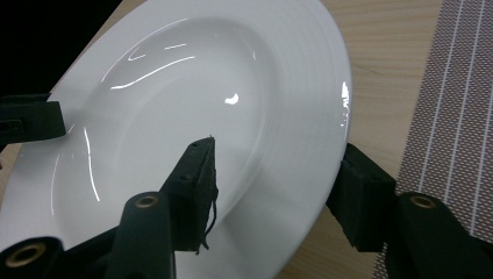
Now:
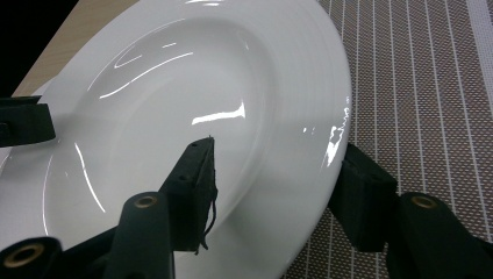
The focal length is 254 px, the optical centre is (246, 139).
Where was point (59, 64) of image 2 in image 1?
hidden
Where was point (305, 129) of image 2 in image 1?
moved
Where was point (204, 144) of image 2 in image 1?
on the gripper
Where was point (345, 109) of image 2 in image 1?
moved
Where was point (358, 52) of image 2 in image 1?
out of view
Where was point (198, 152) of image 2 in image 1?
on the gripper
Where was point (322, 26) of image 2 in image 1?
moved
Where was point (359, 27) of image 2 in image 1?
out of view
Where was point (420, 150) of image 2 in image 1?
out of view
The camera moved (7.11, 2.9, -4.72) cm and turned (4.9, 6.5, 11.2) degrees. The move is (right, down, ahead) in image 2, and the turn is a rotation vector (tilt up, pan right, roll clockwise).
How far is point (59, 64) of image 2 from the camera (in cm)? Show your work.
In image 1: hidden, so can't triangulate
Depth ≈ 43.7 cm
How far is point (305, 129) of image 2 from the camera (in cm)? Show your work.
In image 1: it moved, so can't triangulate
Depth ≈ 8.4 cm
